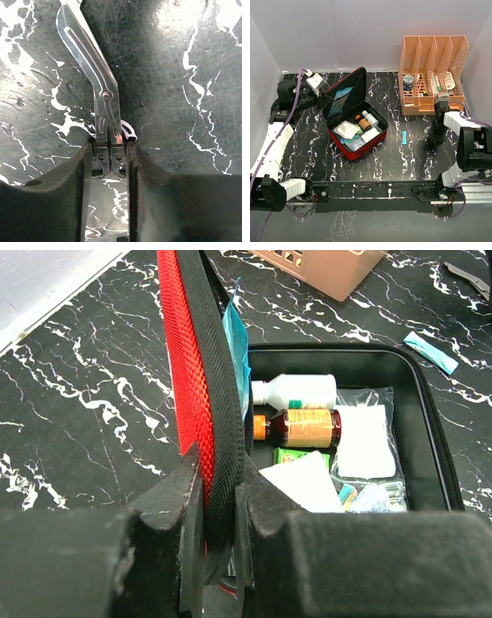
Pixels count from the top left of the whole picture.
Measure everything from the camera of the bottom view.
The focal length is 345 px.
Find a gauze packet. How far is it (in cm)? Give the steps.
Location: (367, 438)
Edges: (336, 453), (396, 447)
Span in the image = √((396 − 336)² + (453 − 447)²) = 60 px
Real span ≈ 6.9 cm
Depth = focal length × real span / span in the image = 345 × 6.9 / 60 = 39.7 cm
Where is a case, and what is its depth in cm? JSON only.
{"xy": [428, 425], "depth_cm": 33.7}
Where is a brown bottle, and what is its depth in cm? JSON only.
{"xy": [304, 428], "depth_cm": 37.8}
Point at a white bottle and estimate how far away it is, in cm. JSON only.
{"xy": [296, 390], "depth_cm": 40.0}
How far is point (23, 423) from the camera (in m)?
0.46
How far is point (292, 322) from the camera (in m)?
0.50
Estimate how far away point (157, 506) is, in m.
0.08
